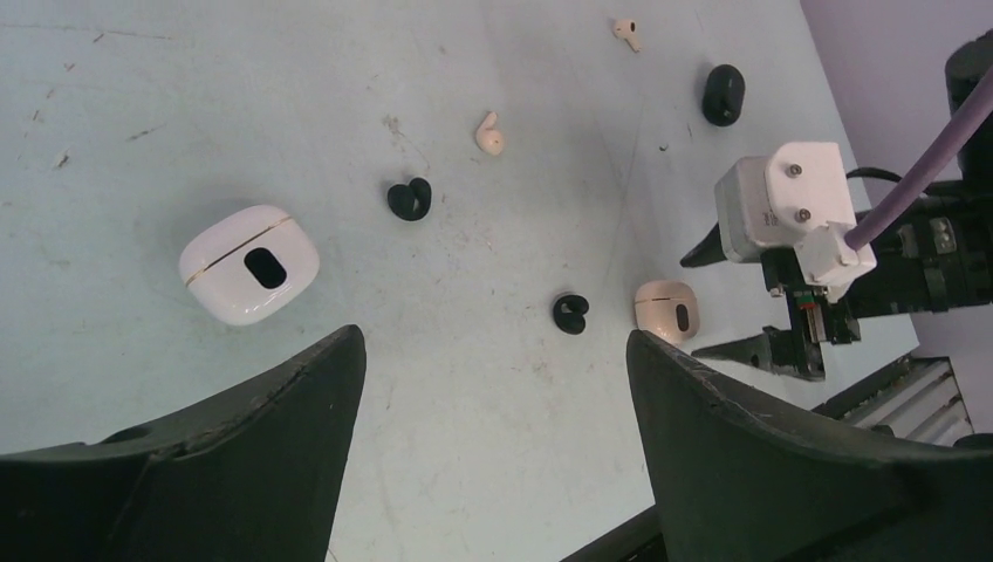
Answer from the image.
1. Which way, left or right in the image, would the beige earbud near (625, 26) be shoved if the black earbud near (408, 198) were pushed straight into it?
Right
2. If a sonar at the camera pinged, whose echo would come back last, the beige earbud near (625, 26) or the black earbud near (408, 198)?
The beige earbud
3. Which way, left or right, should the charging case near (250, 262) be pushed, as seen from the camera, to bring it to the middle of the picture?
Right
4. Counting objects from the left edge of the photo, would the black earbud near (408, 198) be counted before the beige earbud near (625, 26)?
Yes
